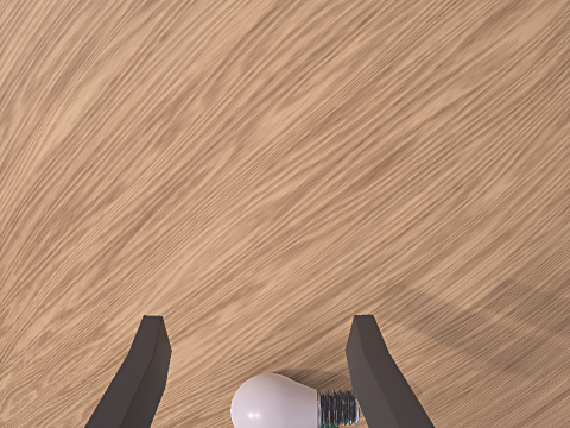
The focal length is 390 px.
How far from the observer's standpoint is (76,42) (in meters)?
0.166

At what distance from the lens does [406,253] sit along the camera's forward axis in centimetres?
21.1

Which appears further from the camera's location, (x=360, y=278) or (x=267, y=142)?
(x=360, y=278)

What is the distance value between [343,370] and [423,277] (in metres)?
0.085

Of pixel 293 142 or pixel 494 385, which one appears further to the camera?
pixel 494 385

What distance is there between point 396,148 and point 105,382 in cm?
26.5

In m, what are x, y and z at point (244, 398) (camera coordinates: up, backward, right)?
(-0.112, -0.215, -0.024)

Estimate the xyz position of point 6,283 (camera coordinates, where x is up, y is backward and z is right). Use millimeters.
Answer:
(-51, -226, -201)

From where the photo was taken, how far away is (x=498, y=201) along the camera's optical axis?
0.649 feet

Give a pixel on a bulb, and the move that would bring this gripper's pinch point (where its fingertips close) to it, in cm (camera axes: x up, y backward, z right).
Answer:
(290, 404), offset (-6.6, -6.8, 1.4)

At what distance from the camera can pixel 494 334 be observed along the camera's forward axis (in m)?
0.235

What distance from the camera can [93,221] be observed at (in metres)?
0.205

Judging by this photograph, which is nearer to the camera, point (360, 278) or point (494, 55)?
point (494, 55)

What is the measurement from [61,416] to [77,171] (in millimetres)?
251

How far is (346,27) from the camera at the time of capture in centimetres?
16.5

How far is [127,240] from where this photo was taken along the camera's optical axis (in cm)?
21.0

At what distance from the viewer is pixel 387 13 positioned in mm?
162

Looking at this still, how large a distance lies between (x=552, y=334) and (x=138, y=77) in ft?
1.076
